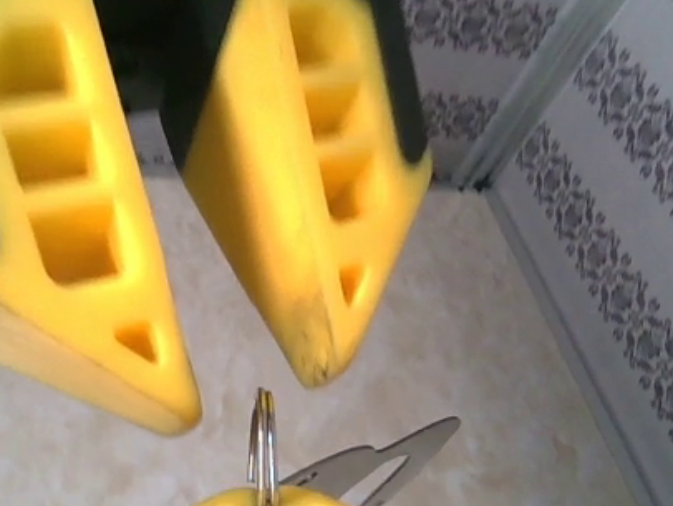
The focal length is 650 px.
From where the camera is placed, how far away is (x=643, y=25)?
0.738 metres

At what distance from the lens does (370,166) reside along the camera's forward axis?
0.106 metres

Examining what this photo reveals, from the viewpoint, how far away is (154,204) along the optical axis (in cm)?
71.0

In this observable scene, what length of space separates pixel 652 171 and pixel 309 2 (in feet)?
2.327

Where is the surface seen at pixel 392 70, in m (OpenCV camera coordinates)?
(0.009, -0.029, 0.108)

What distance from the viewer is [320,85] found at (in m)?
0.100

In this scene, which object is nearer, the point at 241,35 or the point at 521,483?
the point at 241,35

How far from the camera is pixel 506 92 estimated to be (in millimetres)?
871

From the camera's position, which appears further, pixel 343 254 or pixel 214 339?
pixel 214 339

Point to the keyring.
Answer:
(262,445)

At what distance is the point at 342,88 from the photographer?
103mm

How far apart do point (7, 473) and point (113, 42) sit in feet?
1.538

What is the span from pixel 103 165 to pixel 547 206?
83.7 cm

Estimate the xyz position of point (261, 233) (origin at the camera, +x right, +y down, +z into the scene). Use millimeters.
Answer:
(-13, -3, 112)

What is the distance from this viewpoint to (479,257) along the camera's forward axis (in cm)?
82.9

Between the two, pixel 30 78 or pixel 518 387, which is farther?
pixel 518 387

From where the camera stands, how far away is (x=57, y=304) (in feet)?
0.258

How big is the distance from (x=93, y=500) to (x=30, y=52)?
49.2cm
